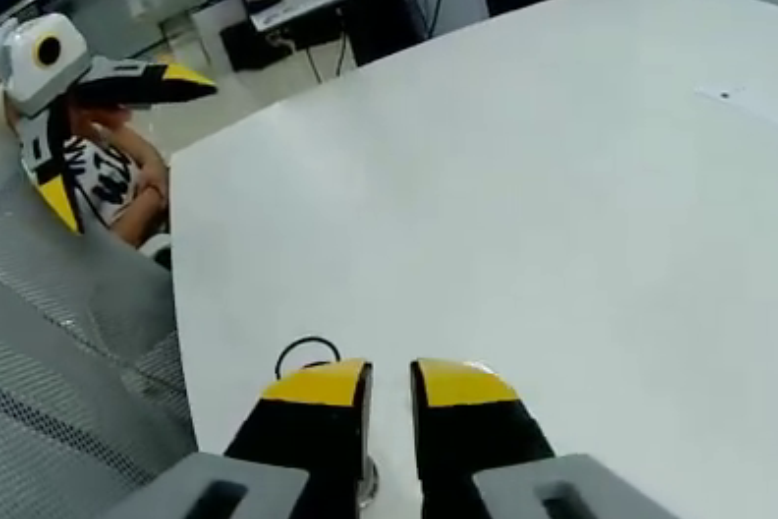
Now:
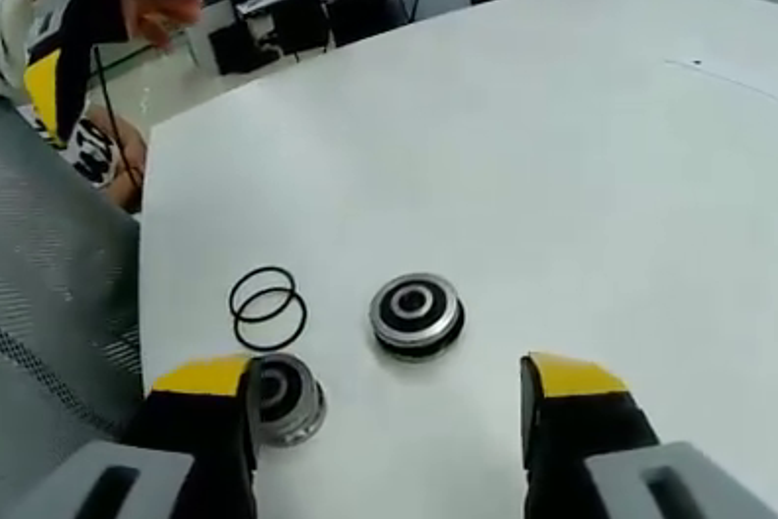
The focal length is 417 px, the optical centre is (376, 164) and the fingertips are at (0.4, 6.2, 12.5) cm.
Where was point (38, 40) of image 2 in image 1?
[37, 163]
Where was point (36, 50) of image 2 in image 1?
[39, 171]
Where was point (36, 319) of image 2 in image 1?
[86, 394]
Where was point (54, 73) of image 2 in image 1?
[63, 190]
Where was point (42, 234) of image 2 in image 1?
[78, 303]
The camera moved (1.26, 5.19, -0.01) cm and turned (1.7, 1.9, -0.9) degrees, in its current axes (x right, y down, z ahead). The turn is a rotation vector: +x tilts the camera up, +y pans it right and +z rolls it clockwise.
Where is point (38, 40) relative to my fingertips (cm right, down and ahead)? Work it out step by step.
Match in image 1: (37, 163)
Lens distortion: too large to triangulate
Estimated depth: about 14.4 cm
Right of the camera: about -16.2 cm
Down from the camera: about -6.0 cm
Offset = (right, down, depth) - fingertips = (-16.2, -6.0, 14.4) - (0.4, 6.2, 12.5) = (-16.6, -12.2, 1.9) cm
Between the fingers? no
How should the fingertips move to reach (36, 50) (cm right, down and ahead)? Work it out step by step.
Match in image 1: (39, 171)
Lens distortion: too large to triangulate
Estimated depth: about 14.0 cm
Right of the camera: about -15.8 cm
Down from the camera: about -5.3 cm
Offset = (right, down, depth) - fingertips = (-15.8, -5.3, 14.0) - (0.4, 6.2, 12.5) = (-16.2, -11.5, 1.5) cm
Between the fingers? no
